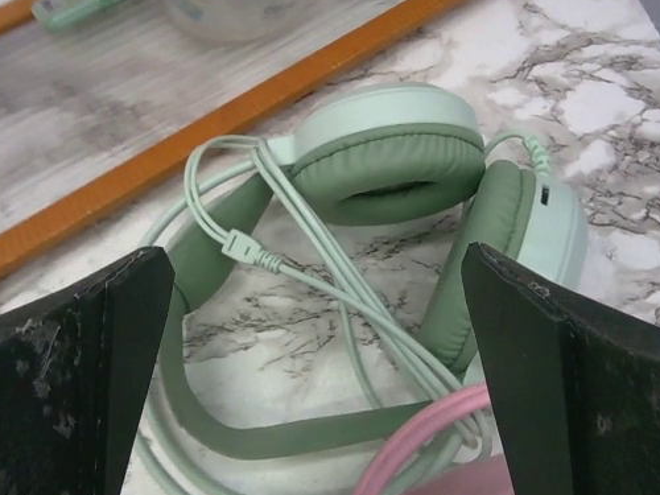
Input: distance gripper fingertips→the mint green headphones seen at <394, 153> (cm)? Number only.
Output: 9.9
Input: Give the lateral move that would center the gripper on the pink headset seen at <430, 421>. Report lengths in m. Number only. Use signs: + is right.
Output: 0.041
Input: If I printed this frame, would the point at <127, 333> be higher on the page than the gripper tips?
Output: no
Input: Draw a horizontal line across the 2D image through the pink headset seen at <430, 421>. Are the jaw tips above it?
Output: yes
